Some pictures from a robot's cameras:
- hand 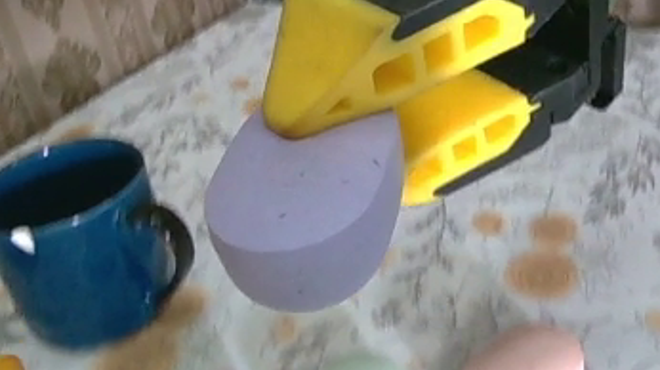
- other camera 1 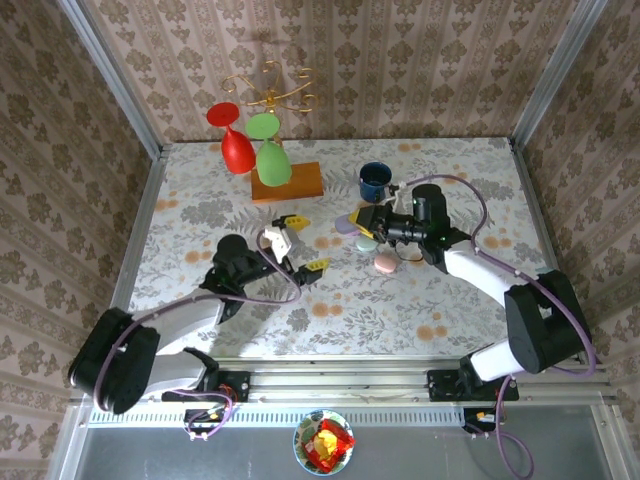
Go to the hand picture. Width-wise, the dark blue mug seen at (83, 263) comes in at 8.7 cm.
